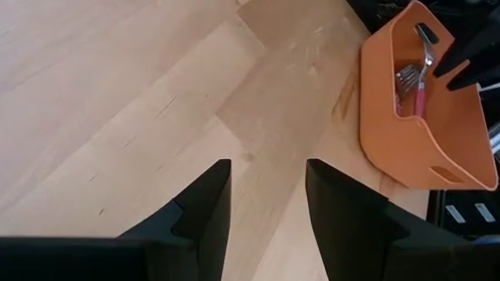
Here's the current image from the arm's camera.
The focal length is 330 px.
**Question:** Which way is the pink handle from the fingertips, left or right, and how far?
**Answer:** Right by 238 mm.

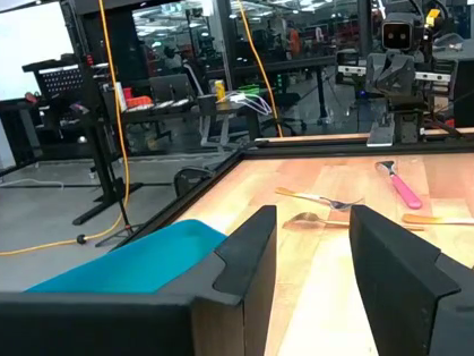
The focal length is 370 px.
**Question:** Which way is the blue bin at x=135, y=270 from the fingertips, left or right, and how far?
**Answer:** Left by 175 mm.

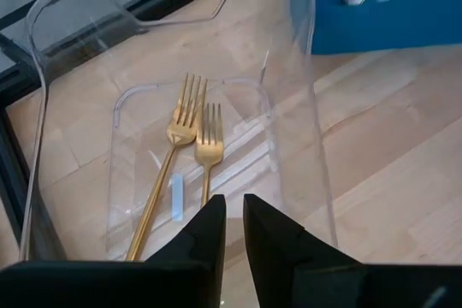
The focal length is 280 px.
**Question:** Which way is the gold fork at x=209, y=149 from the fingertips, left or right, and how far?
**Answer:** Left by 9 mm.

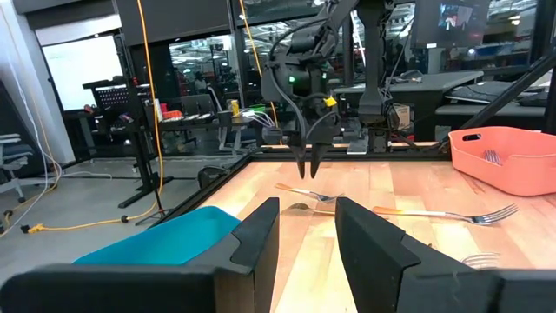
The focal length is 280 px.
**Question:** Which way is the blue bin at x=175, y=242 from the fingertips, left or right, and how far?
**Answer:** Left by 170 mm.

